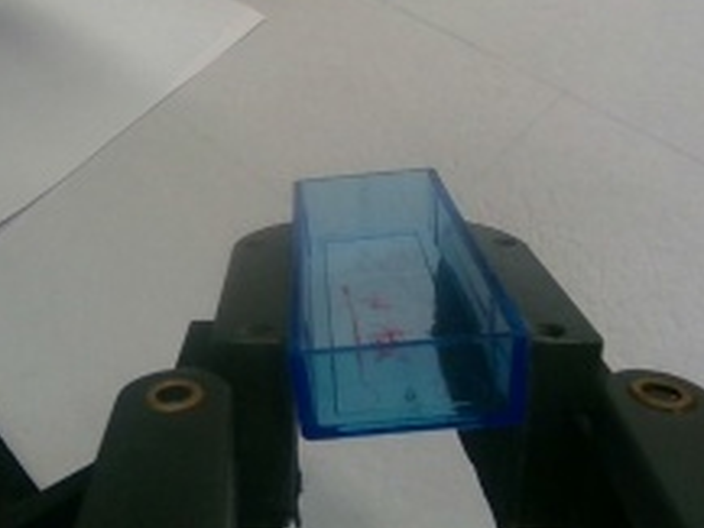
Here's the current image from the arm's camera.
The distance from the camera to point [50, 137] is 25 cm.
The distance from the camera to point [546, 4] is 26 cm.
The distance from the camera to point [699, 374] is 18 cm.
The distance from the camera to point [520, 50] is 25 cm.
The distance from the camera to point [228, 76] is 26 cm.
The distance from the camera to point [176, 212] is 22 cm.
